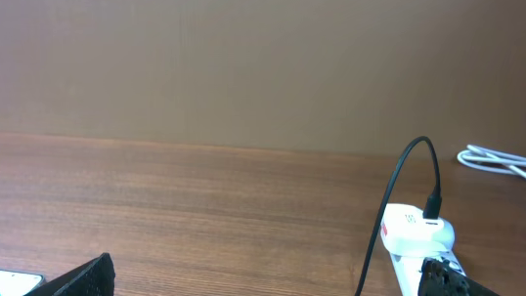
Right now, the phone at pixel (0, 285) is 35 cm from the gripper tips.
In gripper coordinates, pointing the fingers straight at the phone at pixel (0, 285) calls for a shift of 26 cm left and 17 cm down.
